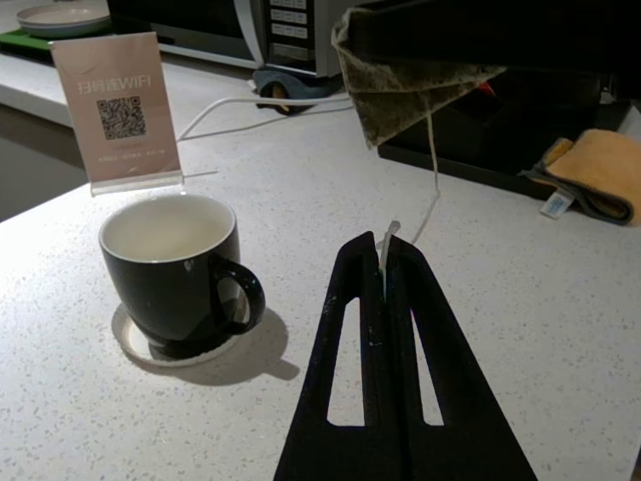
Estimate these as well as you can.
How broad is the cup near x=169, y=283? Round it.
My estimate is 8 cm.

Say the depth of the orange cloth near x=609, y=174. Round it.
About 57 cm.

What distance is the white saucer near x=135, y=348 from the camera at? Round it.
That's 42 cm.

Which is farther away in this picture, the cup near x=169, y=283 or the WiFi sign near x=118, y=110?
The WiFi sign is deeper.

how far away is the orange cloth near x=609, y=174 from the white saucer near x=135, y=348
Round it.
~49 cm

